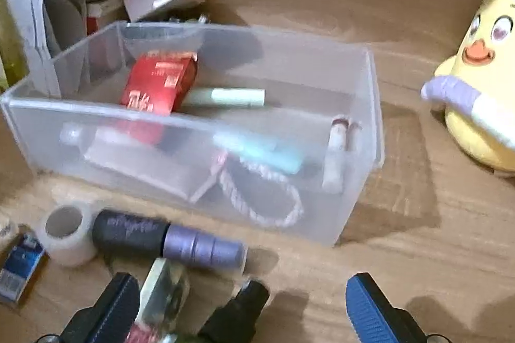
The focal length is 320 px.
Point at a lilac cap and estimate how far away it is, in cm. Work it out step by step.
Pixel: (169, 241)
Opposite edges: (165, 239), (245, 262)
Apparent size = √((245 - 165)² + (262 - 239)²) = 83 px
Real size ≈ 4.6 cm
Depth = focal length × real size / apparent size = 320 × 4.6 / 83 = 17.7 cm
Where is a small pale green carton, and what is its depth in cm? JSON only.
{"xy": [163, 288], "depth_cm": 15.0}
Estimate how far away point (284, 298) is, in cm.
17.1
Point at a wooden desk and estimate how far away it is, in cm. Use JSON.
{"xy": [428, 267], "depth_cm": 18.0}
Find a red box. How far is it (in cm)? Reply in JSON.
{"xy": [158, 88], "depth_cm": 26.5}
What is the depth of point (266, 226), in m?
0.201
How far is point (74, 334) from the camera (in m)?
0.072
